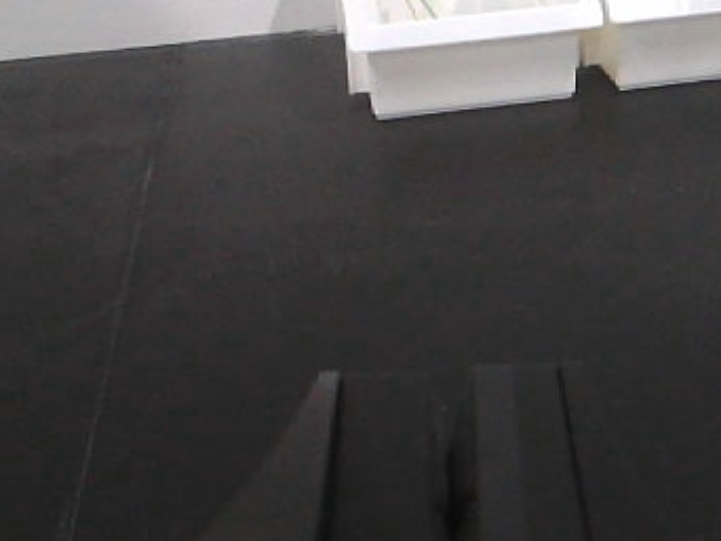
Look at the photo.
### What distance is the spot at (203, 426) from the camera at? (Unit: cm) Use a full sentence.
In camera coordinates, the spot at (203, 426) has a depth of 40.9 centimetres.

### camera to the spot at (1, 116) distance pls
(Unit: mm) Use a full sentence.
The depth of the spot at (1, 116) is 716 millimetres.

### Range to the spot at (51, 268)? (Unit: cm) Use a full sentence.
The spot at (51, 268) appears at a camera distance of 52.9 centimetres.

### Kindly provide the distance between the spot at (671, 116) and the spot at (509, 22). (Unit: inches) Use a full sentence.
From the spot at (671, 116) to the spot at (509, 22) it is 4.5 inches.

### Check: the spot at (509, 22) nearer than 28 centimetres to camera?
no

